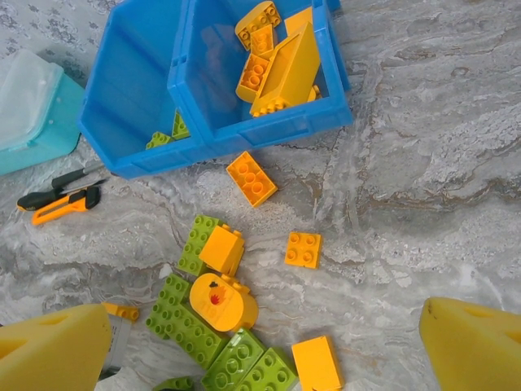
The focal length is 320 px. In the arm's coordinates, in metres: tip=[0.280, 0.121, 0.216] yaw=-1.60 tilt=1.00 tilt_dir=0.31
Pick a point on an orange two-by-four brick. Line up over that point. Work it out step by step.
Orange two-by-four brick: at (257, 187)
Going straight down, the gripper lands at: (379, 340)
Gap right in the image ≈ -0.095 m
Gap up in the image ≈ 0.151 m
Image right, in the arm's axes = (cos(yaw), sin(yaw)) = (cos(-1.60), sin(-1.60)) = (-0.029, -1.000)
Image up, in the arm's axes = (-sin(yaw), cos(yaw)) = (1.000, -0.029)
Move = gap right · image right + gap up · image up = -0.095 · (-0.029, -1.000) + 0.151 · (1.000, -0.029) = (0.154, 0.091) m
New position = tip + move = (0.280, 0.121) + (0.154, 0.091) = (0.434, 0.212) m
Distance to move = √(0.154² + 0.091²) = 0.179 m
Already lined up (within 0.02 m)? 0.179 ≥ 0.02, so no
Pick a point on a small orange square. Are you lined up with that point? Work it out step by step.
Small orange square: at (303, 252)
Going straight down, the gripper lands at: (379, 340)
Gap right in the image ≈ -0.054 m
Gap up in the image ≈ 0.077 m
Image right, in the arm's axes = (cos(yaw), sin(yaw)) = (cos(-1.60), sin(-1.60)) = (-0.029, -1.000)
Image up, in the arm's axes = (-sin(yaw), cos(yaw)) = (1.000, -0.029)
Move = gap right · image right + gap up · image up = -0.054 · (-0.029, -1.000) + 0.077 · (1.000, -0.029) = (0.079, 0.052) m
New position = tip + move = (0.280, 0.121) + (0.079, 0.052) = (0.359, 0.173) m
Distance to move = √(0.079² + 0.052²) = 0.095 m
Lined up (within 0.02 m)? 0.095 ≥ 0.02, so no
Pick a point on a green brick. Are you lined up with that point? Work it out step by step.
Green brick: at (245, 349)
Going straight down, the gripper lands at: (379, 340)
Gap right in the image ≈ -0.115 m
Gap up in the image ≈ -0.004 m
Image right, in the arm's axes = (cos(yaw), sin(yaw)) = (cos(-1.60), sin(-1.60)) = (-0.029, -1.000)
Image up, in the arm's axes = (-sin(yaw), cos(yaw)) = (1.000, -0.029)
Move = gap right · image right + gap up · image up = -0.115 · (-0.029, -1.000) + (-0.004) · (1.000, -0.029) = (-0.001, 0.115) m
New position = tip + move = (0.280, 0.121) + (-0.001, 0.115) = (0.279, 0.236) m
Distance to move = √((-0.001)² + 0.115²) = 0.115 m
Lined up (within 0.02 m)? 0.115 ≥ 0.02, so no
